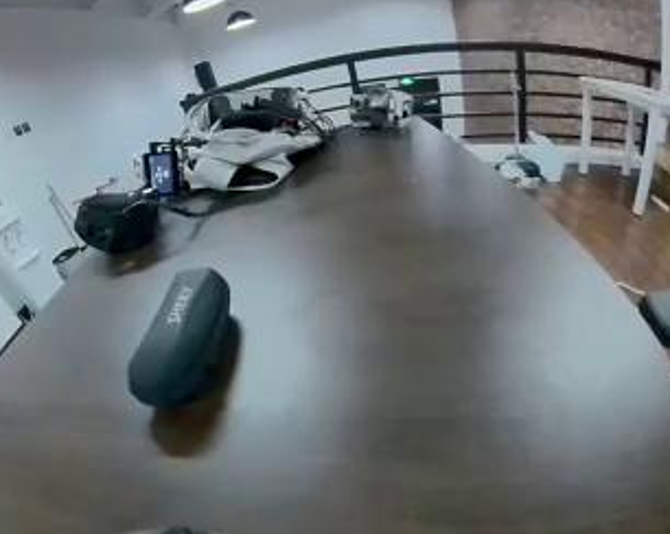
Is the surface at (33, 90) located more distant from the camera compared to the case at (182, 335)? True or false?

true

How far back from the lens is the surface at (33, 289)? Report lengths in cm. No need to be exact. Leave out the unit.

169

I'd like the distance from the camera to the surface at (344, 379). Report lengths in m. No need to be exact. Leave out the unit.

0.25

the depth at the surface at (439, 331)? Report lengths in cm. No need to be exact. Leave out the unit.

29

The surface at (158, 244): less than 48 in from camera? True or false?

true

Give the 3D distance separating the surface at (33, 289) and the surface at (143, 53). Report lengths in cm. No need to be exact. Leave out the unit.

398

